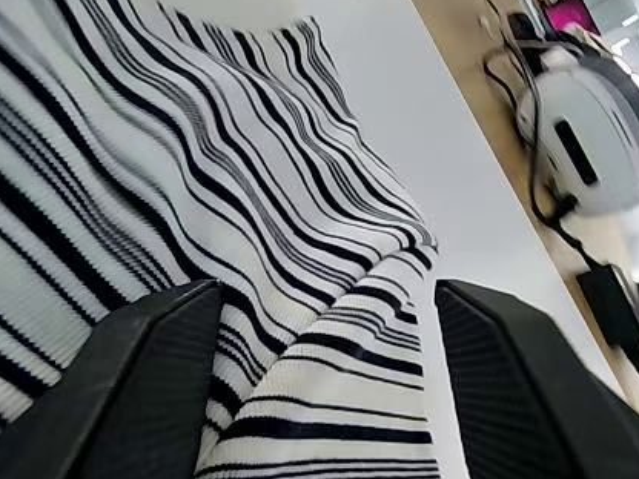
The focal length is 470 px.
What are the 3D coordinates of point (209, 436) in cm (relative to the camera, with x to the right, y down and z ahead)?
(-2.1, 3.9, 9.0)

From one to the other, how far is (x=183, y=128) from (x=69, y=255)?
1.80 inches

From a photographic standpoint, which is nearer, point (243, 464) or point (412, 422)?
point (243, 464)

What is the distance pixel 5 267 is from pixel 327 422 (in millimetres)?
71

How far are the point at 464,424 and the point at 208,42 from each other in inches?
4.87

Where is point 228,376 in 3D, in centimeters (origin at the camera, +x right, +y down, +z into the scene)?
(-1.9, 2.9, 9.9)

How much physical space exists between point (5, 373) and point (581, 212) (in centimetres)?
51.6

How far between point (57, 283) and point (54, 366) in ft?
0.047

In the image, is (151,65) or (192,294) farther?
(151,65)

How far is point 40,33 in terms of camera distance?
99 mm

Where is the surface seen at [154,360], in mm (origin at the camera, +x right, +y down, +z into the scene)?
(-25, 18, 70)

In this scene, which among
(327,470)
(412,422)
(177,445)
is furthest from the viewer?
(412,422)

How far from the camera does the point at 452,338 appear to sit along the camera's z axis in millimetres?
93

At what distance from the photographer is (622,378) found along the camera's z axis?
39.0cm

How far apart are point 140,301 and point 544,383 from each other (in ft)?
0.217

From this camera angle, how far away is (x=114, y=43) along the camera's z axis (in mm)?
113

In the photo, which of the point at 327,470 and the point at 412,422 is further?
the point at 412,422

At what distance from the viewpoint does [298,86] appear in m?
0.171

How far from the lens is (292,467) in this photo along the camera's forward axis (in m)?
0.093

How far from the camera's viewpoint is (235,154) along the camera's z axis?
128mm

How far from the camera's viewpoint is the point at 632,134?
1.454 feet

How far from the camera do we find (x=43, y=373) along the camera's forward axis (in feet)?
0.238

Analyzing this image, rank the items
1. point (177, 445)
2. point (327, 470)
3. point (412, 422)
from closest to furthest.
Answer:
point (177, 445)
point (327, 470)
point (412, 422)
